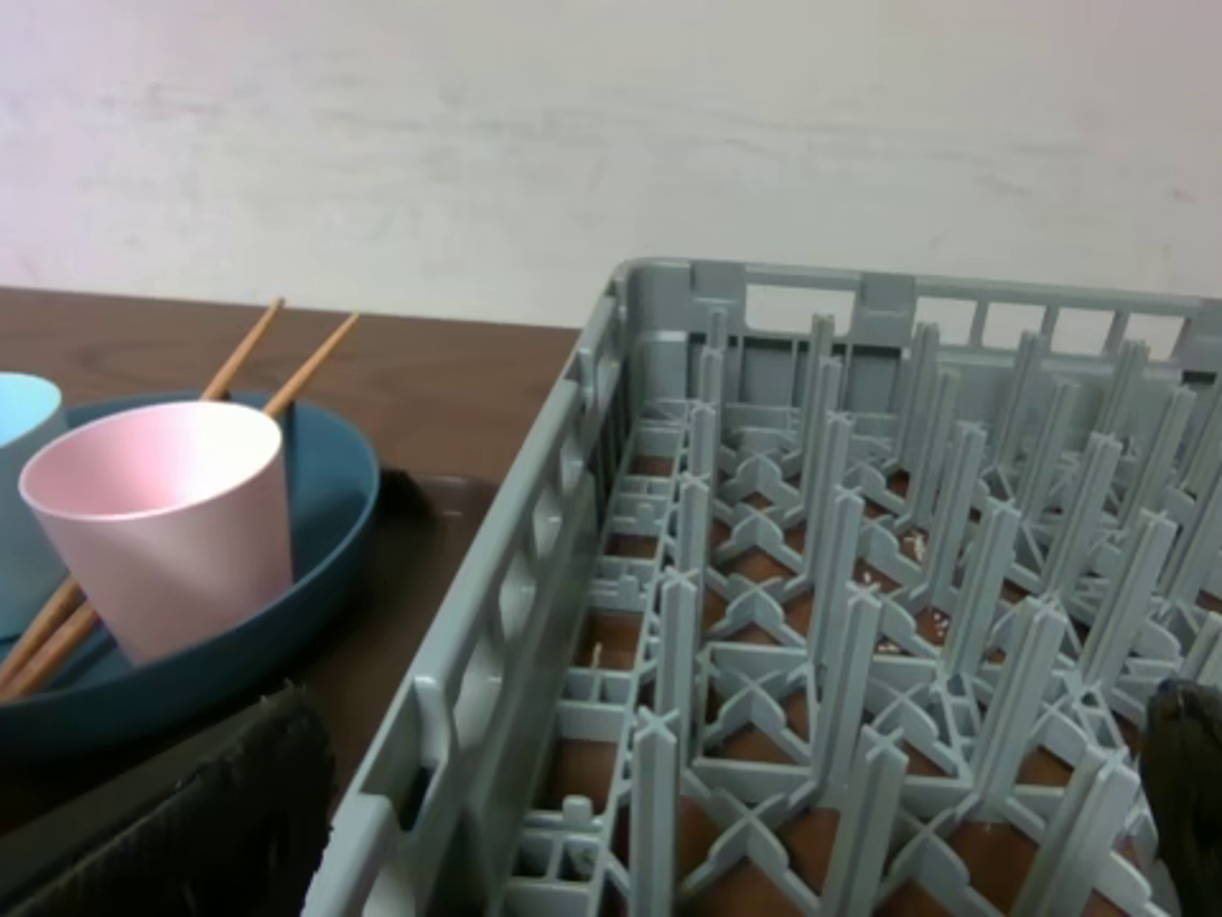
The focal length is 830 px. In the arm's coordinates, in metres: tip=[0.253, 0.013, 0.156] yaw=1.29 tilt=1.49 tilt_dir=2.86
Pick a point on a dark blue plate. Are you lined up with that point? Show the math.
Dark blue plate: pixel (110, 701)
Going straight down, the gripper lands: below the image
Offset right in the image ≈ -0.183 m
Offset up in the image ≈ 0.114 m
Image right, in the arm's axes = (cos(yaw), sin(yaw)) = (cos(1.29), sin(1.29)) = (0.277, 0.961)
Image up, in the arm's axes = (-sin(yaw), cos(yaw)) = (-0.961, 0.277)
Move = offset right × image right + offset up × image up = -0.183 × (0.277, 0.961) + 0.114 × (-0.961, 0.277) = (-0.160, -0.144) m
Goal = tip + move = (0.253, 0.013) + (-0.160, -0.144) = (0.093, -0.131) m
Distance to move = √((-0.160)² + (-0.144)²) = 0.215 m
Lined up (within 0.02 m)? 0.215 ≥ 0.02, so no
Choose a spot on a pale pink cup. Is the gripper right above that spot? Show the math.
Pale pink cup: pixel (151, 487)
Going straight down, the gripper lands: below the image
Offset right in the image ≈ -0.209 m
Offset up in the image ≈ 0.190 m
Image right, in the arm's axes = (cos(yaw), sin(yaw)) = (cos(1.29), sin(1.29)) = (0.277, 0.961)
Image up, in the arm's axes = (-sin(yaw), cos(yaw)) = (-0.961, 0.277)
Move = offset right × image right + offset up × image up = -0.209 × (0.277, 0.961) + 0.190 × (-0.961, 0.277) = (-0.240, -0.148) m
Goal = tip + move = (0.253, 0.013) + (-0.240, -0.148) = (0.013, -0.135) m
Distance to move = √((-0.240)² + (-0.148)²) = 0.282 m
Lined up (within 0.02 m)? 0.282 ≥ 0.02, so no
